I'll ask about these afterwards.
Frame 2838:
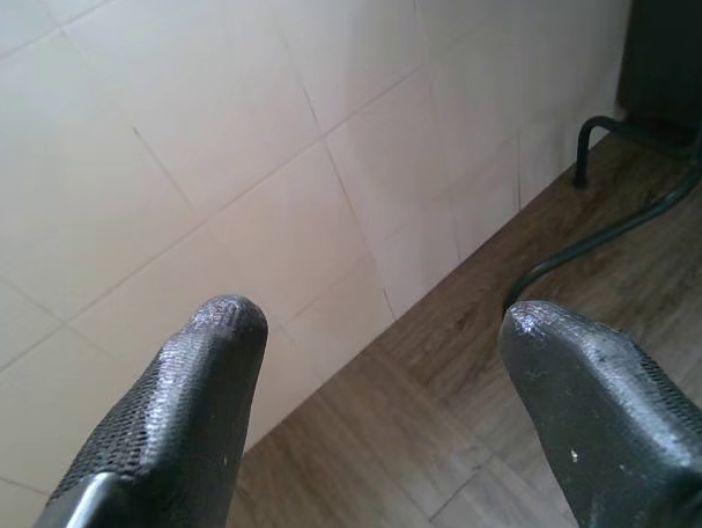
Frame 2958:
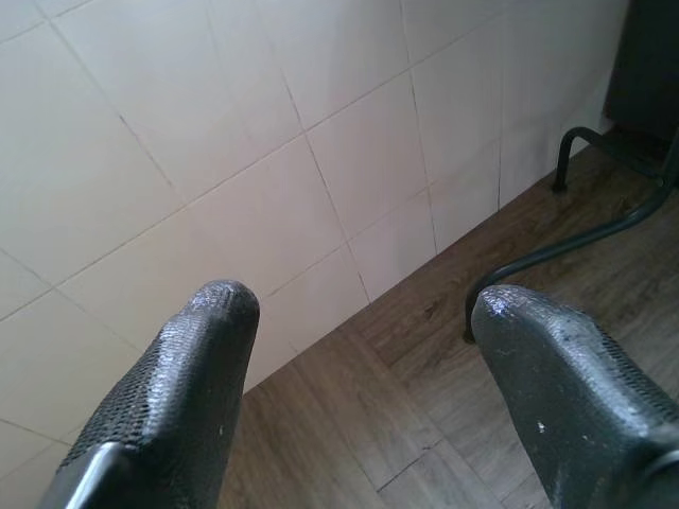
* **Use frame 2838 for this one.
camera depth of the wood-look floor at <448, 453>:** 766 mm
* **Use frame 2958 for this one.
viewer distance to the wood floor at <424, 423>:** 759 mm
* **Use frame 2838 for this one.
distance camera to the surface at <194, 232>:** 573 mm
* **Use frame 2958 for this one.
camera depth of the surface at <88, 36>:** 412 mm
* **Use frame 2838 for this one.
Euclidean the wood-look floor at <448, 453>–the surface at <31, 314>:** 620 mm
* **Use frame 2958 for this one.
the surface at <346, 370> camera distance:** 861 mm
